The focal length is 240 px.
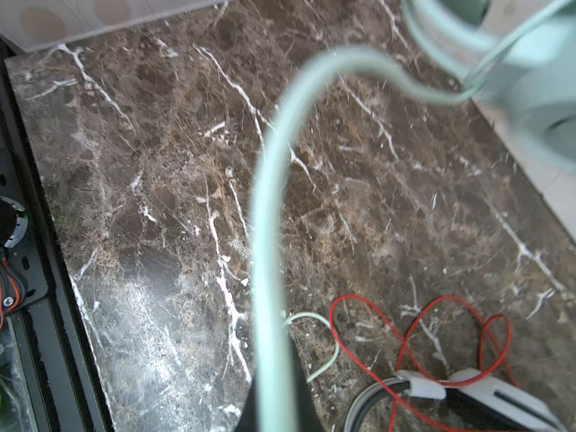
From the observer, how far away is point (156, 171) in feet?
1.114

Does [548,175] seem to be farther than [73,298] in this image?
Yes

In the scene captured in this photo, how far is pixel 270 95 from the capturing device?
0.403m

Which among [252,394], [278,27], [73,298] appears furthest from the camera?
[278,27]

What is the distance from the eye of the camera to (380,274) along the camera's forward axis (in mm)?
356

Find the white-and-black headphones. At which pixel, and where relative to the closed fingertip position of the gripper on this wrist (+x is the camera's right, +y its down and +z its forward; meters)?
[458, 389], offset (0.197, 0.134, 0.189)

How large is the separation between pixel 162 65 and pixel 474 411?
0.595 meters

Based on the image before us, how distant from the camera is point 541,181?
46.4 centimetres

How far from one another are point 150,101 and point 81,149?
11.7 centimetres

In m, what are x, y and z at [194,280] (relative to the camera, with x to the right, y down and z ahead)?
(-0.122, 0.078, 0.313)

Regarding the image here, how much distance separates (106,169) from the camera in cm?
32.9

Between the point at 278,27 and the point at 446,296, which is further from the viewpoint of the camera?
the point at 278,27

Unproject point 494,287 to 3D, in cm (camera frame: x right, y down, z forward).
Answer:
(31.2, 10.1, 38.2)

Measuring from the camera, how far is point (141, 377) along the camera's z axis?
0.278 meters

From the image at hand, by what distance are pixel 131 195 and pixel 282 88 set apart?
0.285 meters

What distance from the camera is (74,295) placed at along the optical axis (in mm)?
288

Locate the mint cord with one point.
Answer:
(267, 224)

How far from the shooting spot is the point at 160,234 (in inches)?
12.59

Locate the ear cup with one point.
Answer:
(570, 123)
